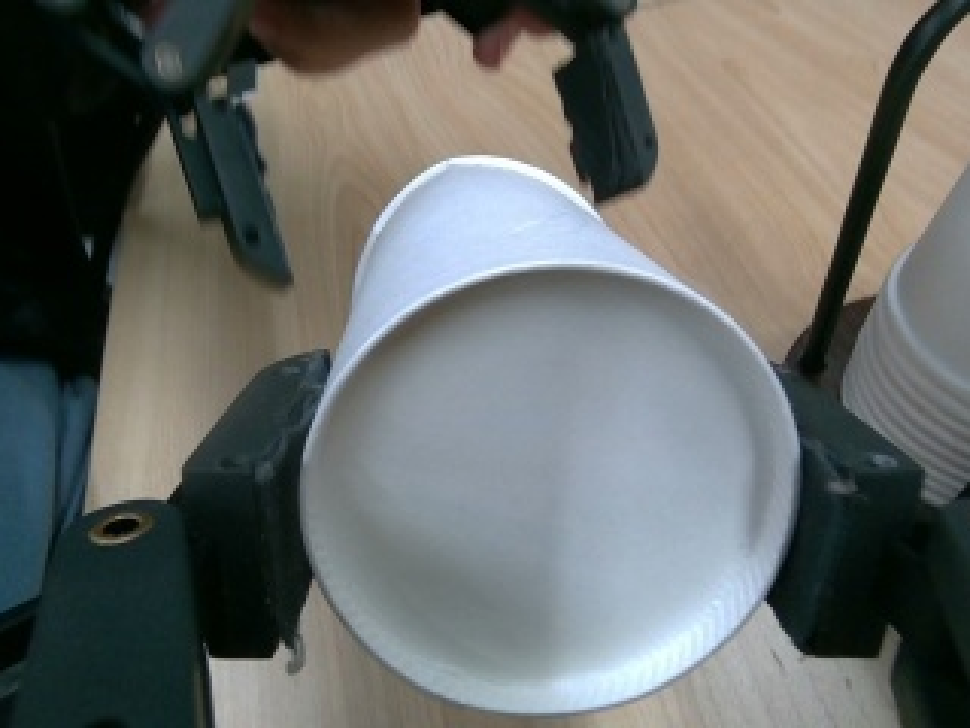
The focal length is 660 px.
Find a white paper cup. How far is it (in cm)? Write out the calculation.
Pixel: (550, 462)
Endpoints: (374, 650), (674, 281)
Span in pixels = sqrt((674 - 374)**2 + (650 - 281)**2) = 476 px
Real span ~ 5.2 cm
Distance from the camera = focal length * real span / span in pixels = 660 * 5.2 / 476 = 7.2 cm
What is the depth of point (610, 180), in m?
0.168
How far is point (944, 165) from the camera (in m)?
0.284
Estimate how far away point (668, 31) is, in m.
0.394
